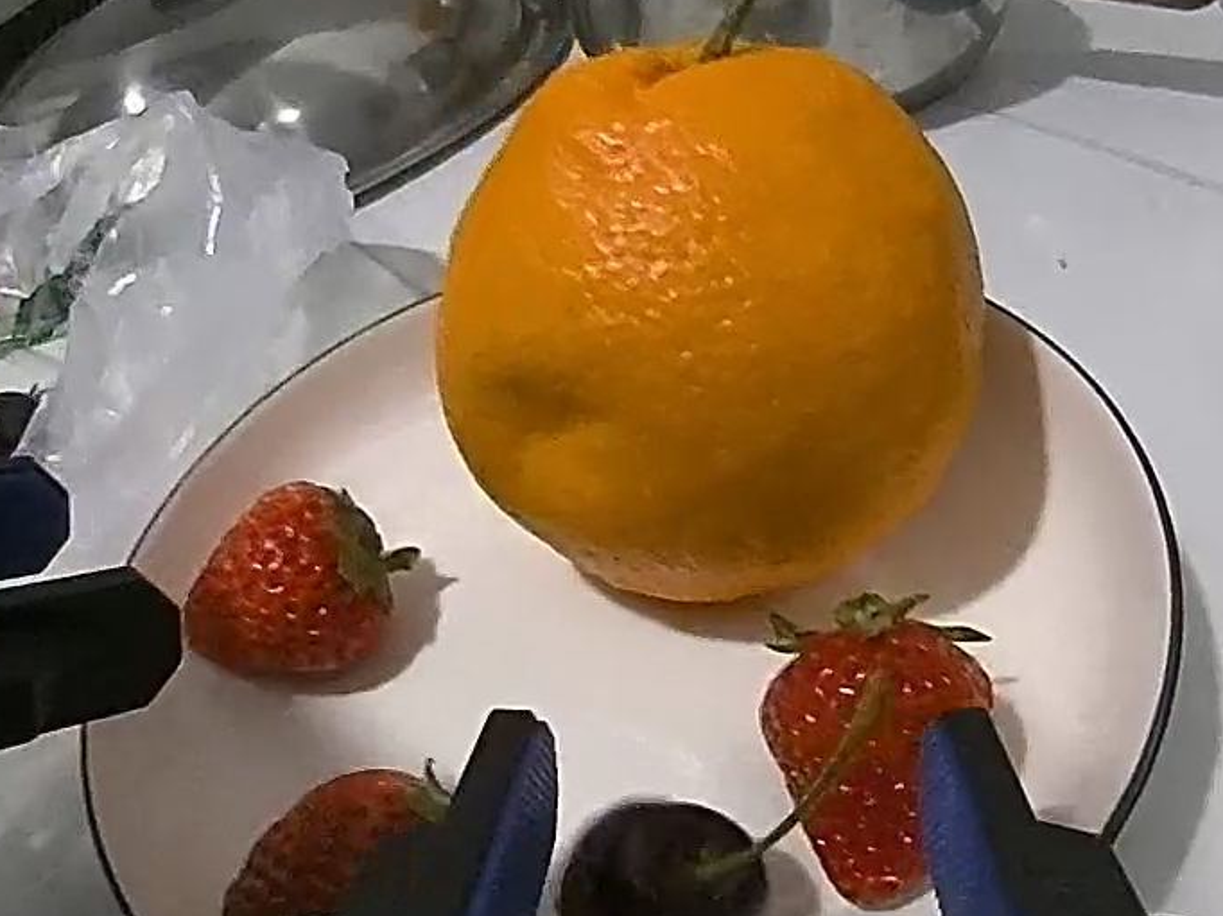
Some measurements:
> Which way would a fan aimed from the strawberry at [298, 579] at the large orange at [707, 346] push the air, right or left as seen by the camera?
right
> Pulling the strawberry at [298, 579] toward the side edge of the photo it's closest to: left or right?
left
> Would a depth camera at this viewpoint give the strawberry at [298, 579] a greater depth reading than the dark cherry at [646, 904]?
yes
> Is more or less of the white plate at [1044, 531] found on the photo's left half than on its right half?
less
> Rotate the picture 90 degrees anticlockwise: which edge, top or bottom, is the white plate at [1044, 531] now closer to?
top
